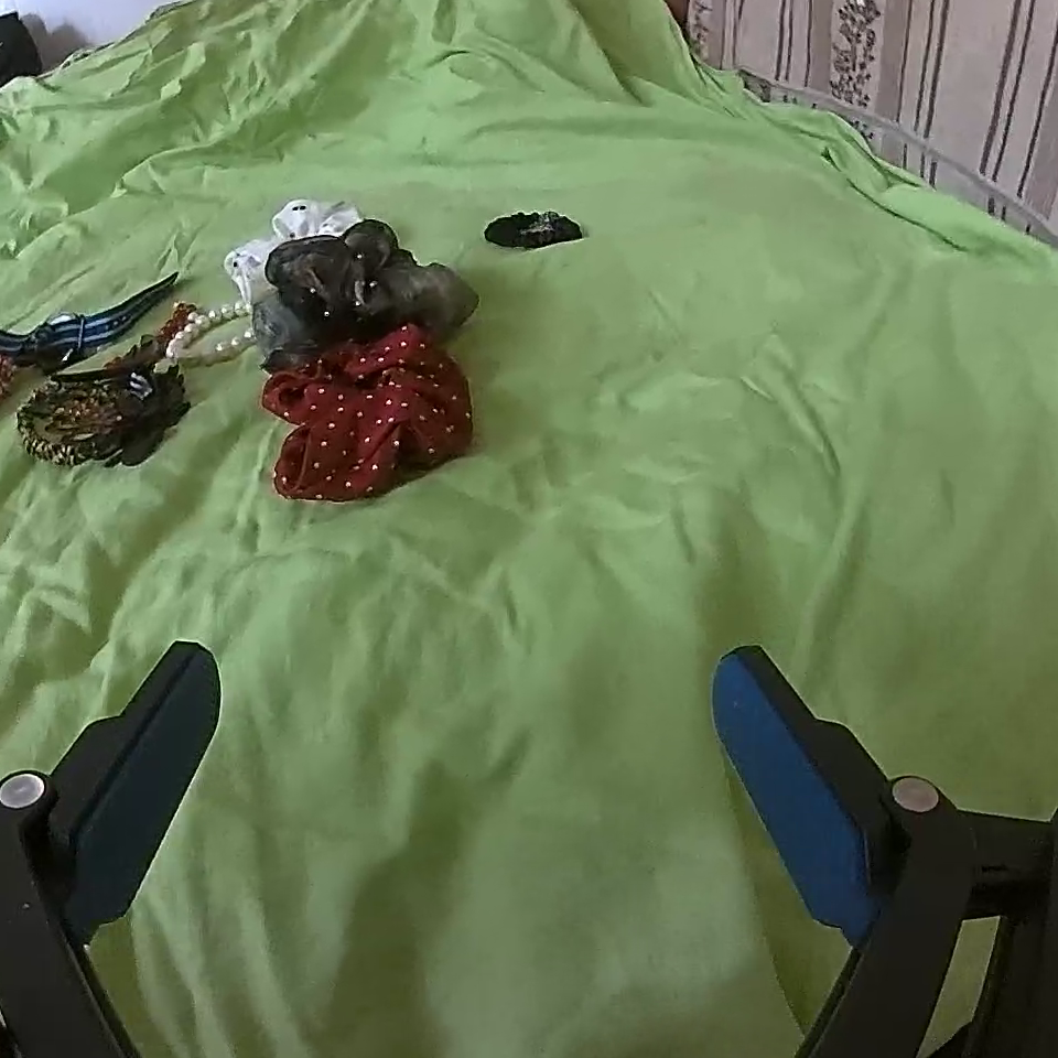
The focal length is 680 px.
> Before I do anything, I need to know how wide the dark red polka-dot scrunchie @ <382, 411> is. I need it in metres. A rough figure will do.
0.07 metres
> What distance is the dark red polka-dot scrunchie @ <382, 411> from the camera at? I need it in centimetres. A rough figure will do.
23 centimetres
